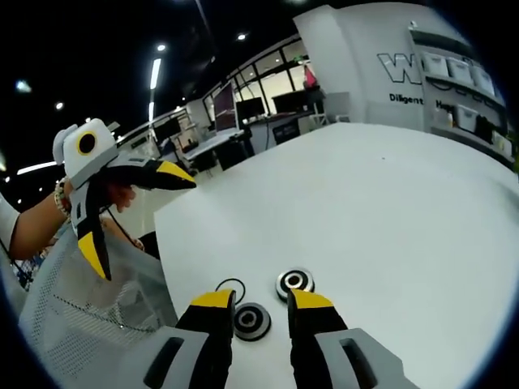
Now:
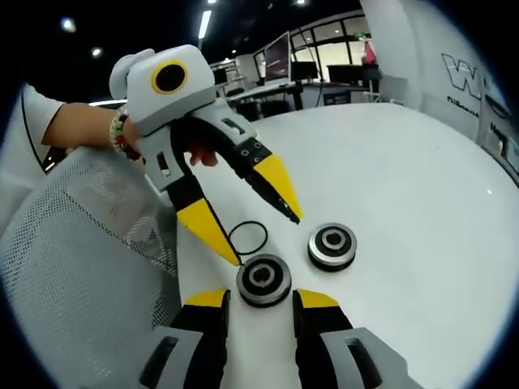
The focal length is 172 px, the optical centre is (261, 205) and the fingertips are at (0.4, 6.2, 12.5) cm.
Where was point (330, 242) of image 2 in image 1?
[291, 283]
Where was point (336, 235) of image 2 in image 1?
[295, 277]
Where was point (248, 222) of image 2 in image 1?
[228, 280]
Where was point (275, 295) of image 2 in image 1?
[260, 330]
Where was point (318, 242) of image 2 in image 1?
[282, 285]
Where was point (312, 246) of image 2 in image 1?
[279, 289]
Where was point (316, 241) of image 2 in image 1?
[281, 285]
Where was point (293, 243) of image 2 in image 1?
[264, 290]
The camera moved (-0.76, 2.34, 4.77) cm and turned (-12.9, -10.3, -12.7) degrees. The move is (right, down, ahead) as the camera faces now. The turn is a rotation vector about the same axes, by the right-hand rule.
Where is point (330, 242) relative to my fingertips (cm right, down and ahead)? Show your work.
Same point in image 1: (291, 283)
Lens distortion: too large to triangulate
Depth ≈ 13.1 cm
Right of the camera ≈ 5.7 cm
Down from the camera ≈ 3.1 cm
Offset = (right, down, depth) − fingertips = (5.7, 3.1, 13.1) − (0.4, 6.2, 12.5) = (5.3, -3.1, 0.6) cm
Would closing now pinch that exact spot? no
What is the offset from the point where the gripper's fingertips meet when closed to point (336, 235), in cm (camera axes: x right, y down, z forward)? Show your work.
Same point in image 1: (295, 277)
Lens distortion: too large to triangulate
Depth ≈ 13.1 cm
Right of the camera ≈ 6.2 cm
Down from the camera ≈ 2.5 cm
Offset = (right, down, depth) − fingertips = (6.2, 2.5, 13.1) − (0.4, 6.2, 12.5) = (5.8, -3.7, 0.6) cm
Would closing now pinch that exact spot? no
